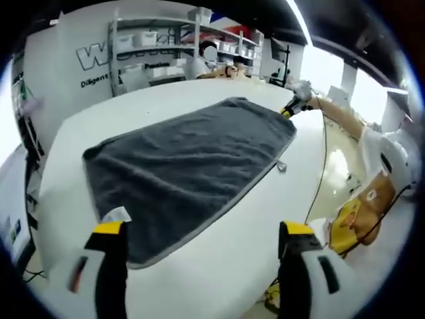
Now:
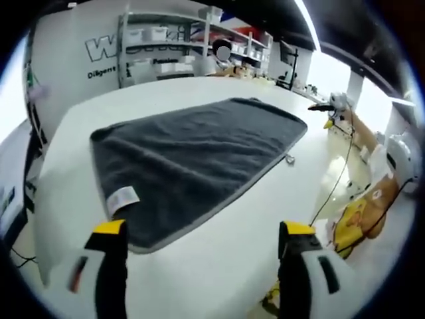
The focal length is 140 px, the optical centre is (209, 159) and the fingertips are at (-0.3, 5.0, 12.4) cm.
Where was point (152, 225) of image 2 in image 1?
[145, 242]
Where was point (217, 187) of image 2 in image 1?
[205, 204]
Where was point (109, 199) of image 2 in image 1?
[104, 218]
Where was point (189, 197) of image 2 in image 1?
[178, 214]
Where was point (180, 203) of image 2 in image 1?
[170, 220]
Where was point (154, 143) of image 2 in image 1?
[143, 159]
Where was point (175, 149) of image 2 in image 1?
[164, 164]
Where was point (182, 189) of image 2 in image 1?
[171, 207]
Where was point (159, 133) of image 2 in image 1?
[148, 148]
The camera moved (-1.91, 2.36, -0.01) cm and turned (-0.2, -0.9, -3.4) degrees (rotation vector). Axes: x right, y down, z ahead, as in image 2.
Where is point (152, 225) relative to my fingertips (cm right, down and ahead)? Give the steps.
Same point in image 1: (145, 242)
Lens distortion: too large to triangulate
Estimated depth ≈ 14.9 cm
Right of the camera ≈ -6.9 cm
Down from the camera ≈ 8.2 cm
Offset = (right, down, depth) - fingertips = (-6.9, 8.2, 14.9) - (-0.3, 5.0, 12.4) = (-6.6, 3.2, 2.5) cm
Would closing now pinch that exact spot? no
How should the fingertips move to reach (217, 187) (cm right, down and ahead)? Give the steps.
Same point in image 1: (205, 204)
Lens distortion: small
Without the rotation = (205, 204) rotated by (0.2, 0.9, 3.4) degrees = (205, 203)
Shift in y = 203 - 187 = 16 px
Pixels from centre = 203 - 159 = 44 px
Depth = (focal length × move down - pixels from centre × move ahead) / shift = (140 × 2.36 - 44 × (-0.01)) / 16 = (330.4 - (-0.44)) / 16 = 330.84 / 16 = 20.7 cm
Right of the camera = (x - centre x) × depth / focal length = (217 - 209) × 20.7 / 140 = 1.2 cm
Down from the camera = (y - centre y) × depth / focal length = (187 - 159) × 20.7 / 140 = 4.1 cm
Offset = (right, down, depth) - fingertips = (1.2, 4.1, 20.7) - (-0.3, 5.0, 12.4) = (1.5, -0.9, 8.3) cm
Would closing now pinch that exact spot? no
